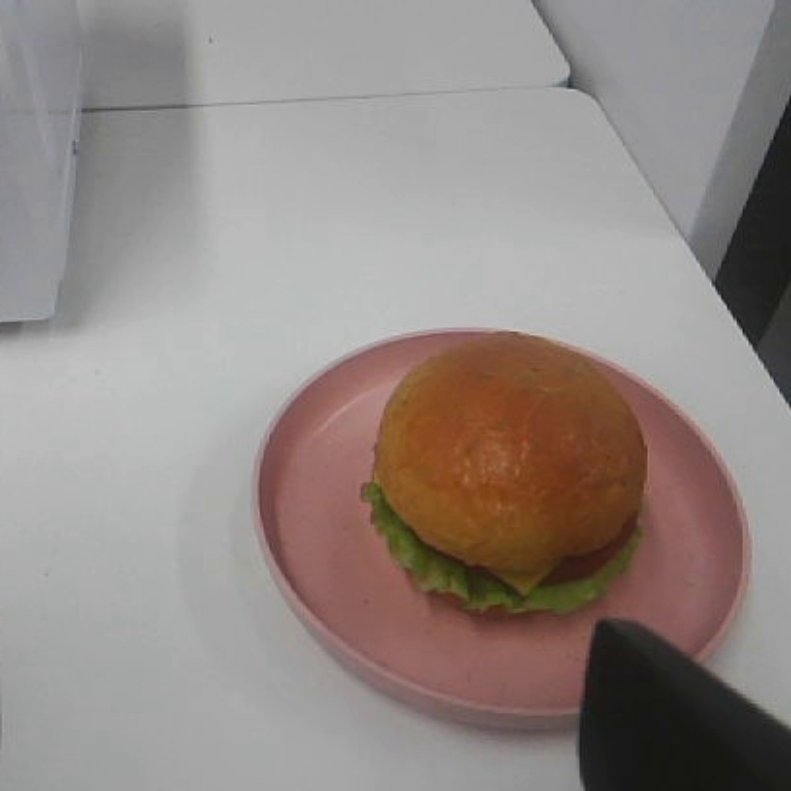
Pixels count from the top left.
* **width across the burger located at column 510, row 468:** 9 cm.
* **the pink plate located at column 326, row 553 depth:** 40 cm.
